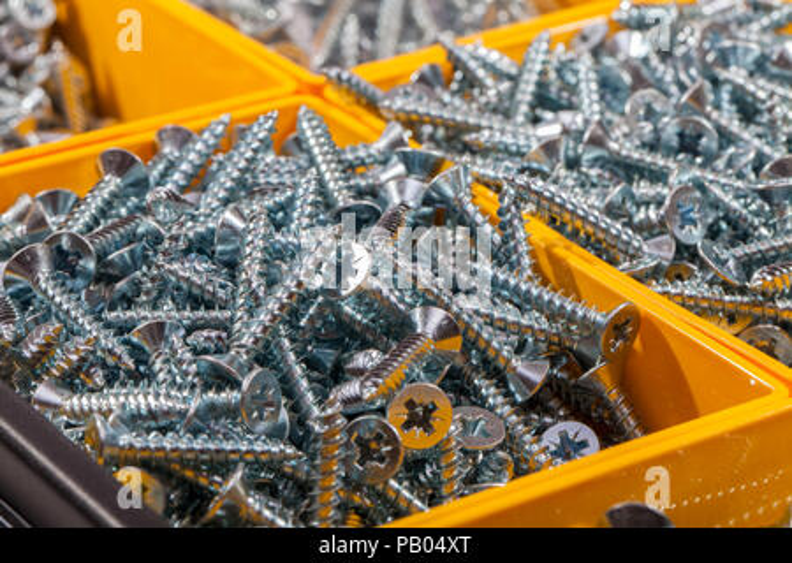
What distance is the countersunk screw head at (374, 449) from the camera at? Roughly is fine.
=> The countersunk screw head at (374, 449) sits about 19 centimetres away.
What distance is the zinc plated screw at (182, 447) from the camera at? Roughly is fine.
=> The zinc plated screw at (182, 447) sits about 19 centimetres away.
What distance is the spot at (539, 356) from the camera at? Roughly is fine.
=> The spot at (539, 356) sits about 22 centimetres away.
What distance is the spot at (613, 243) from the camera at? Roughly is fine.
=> The spot at (613, 243) sits about 23 centimetres away.
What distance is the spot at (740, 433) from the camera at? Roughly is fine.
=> The spot at (740, 433) sits about 19 centimetres away.
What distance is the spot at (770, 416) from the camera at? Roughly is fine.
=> The spot at (770, 416) sits about 19 centimetres away.
